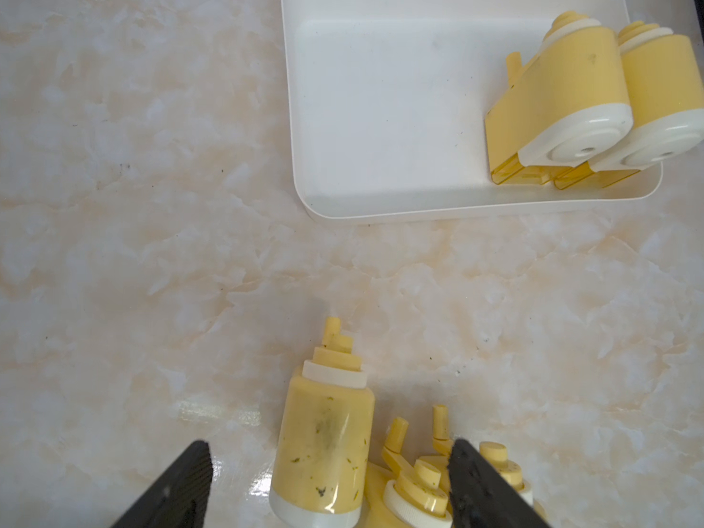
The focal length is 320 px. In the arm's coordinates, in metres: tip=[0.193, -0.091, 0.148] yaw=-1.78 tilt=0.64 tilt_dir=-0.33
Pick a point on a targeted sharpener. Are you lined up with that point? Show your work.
Targeted sharpener: at (319, 469)
Going straight down, the gripper lands at: (320, 412)
Gap right in the image: about -0.001 m
Gap up in the image: about -0.022 m
Image right, in the arm's axes = (cos(yaw), sin(yaw)) = (cos(-1.78), sin(-1.78)) = (-0.208, -0.978)
Image up, in the arm's axes = (-sin(yaw), cos(yaw)) = (0.978, -0.208)
Move = gap right * image right + gap up * image up = -0.001 * (-0.208, -0.978) + (-0.022) * (0.978, -0.208) = (-0.021, 0.006) m
Target = tip + move = (0.193, -0.091) + (-0.021, 0.006) = (0.172, -0.085) m
Distance to move = sqrt((-0.021)^2 + 0.006^2) = 0.022 m
Lined up (within 0.02 m)? 0.022 >= 0.02, so no
